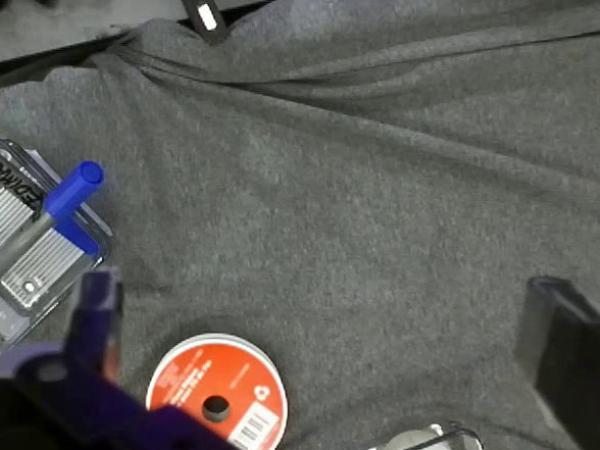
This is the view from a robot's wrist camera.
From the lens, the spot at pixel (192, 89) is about twenty-one inches away.
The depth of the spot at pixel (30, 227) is nineteen inches.
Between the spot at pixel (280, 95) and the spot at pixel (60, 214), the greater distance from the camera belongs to the spot at pixel (280, 95).
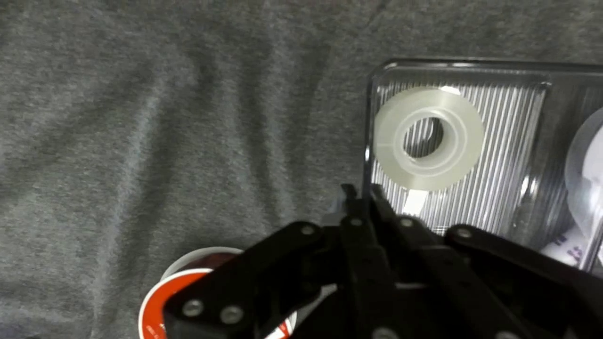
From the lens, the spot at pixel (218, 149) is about eight inches away.
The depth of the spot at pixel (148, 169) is eight inches.
